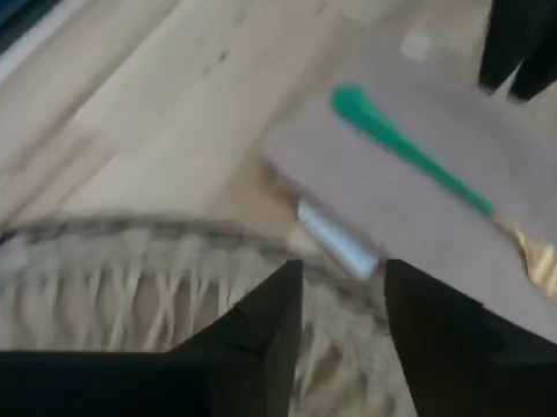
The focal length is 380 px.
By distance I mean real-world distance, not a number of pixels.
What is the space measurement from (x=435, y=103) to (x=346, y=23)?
0.257 ft

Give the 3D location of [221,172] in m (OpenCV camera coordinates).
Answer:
(-0.030, -0.019, 0.200)

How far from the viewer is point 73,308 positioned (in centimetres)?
17.0

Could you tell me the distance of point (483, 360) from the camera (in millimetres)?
55

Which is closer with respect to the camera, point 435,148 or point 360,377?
point 360,377

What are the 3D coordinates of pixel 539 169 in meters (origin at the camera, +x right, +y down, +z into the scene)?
(0.157, -0.023, 0.213)

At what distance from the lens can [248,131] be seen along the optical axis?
0.685ft

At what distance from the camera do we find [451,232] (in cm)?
19.2

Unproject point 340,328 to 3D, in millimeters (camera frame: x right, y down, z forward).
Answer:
(30, 57, 176)

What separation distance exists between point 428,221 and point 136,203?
0.150 metres

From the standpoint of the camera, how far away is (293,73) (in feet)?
0.732

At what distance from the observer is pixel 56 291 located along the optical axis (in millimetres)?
172

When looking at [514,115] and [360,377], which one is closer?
[360,377]

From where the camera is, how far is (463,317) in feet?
0.217

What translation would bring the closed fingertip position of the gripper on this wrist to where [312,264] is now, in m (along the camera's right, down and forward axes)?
(-0.002, 0.008, 0.075)

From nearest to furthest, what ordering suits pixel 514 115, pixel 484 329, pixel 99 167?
pixel 484 329
pixel 99 167
pixel 514 115

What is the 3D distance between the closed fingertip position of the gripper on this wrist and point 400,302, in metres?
0.023

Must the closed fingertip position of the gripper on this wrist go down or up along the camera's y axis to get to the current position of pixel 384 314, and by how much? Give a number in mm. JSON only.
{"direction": "down", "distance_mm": 33}

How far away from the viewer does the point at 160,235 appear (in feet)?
0.595

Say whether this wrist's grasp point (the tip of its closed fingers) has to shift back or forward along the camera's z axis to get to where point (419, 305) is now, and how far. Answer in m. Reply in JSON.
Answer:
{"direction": "back", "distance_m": 0.031}

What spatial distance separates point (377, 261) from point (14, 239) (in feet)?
0.555

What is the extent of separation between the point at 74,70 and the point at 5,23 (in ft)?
0.156

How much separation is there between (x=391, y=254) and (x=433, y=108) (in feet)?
0.317

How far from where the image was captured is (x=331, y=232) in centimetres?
18.7

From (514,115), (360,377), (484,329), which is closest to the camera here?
(484,329)

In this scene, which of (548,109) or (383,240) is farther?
(548,109)
